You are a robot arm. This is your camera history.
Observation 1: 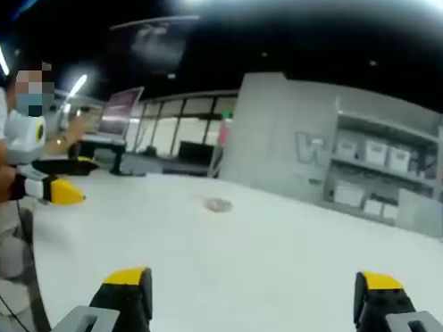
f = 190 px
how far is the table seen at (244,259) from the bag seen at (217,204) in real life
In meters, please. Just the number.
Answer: 0.28
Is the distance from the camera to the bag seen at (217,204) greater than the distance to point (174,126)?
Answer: Nope.
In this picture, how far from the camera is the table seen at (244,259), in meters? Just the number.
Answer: 0.28
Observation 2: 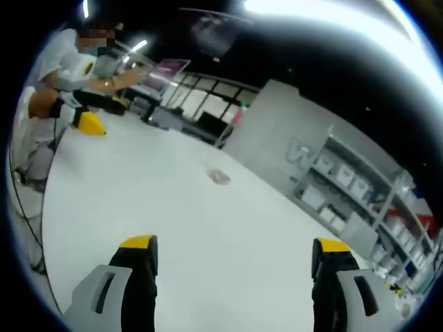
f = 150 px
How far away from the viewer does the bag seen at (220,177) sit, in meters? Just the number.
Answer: 0.51
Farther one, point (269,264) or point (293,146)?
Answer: point (293,146)
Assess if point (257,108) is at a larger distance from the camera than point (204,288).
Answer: Yep.
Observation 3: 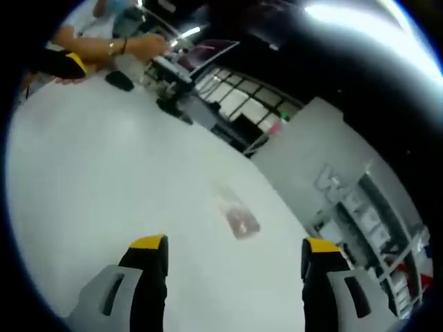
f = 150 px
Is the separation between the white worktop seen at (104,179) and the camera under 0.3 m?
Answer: Yep.
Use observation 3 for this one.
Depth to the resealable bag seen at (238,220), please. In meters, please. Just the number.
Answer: 0.31
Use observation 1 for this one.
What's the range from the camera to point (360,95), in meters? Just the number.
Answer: 2.24
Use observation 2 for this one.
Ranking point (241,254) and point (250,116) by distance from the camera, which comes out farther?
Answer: point (250,116)
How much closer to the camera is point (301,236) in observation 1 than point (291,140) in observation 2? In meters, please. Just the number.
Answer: 2.36
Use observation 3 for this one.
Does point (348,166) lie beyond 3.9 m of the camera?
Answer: Nope.
